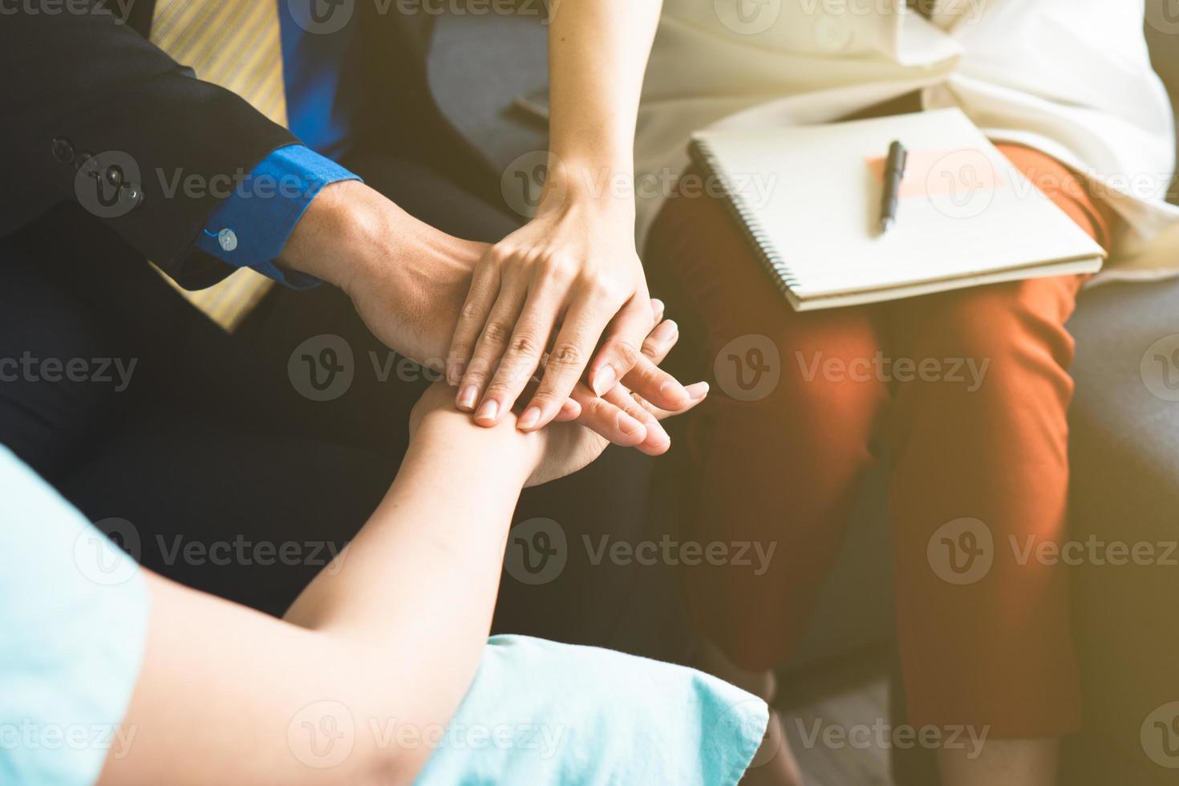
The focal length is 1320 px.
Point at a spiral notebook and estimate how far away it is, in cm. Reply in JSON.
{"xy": [933, 211], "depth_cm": 87.6}
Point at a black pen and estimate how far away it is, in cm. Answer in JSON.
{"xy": [892, 184], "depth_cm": 88.2}
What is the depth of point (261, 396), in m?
0.876
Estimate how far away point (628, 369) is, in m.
0.794
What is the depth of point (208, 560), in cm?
77.4
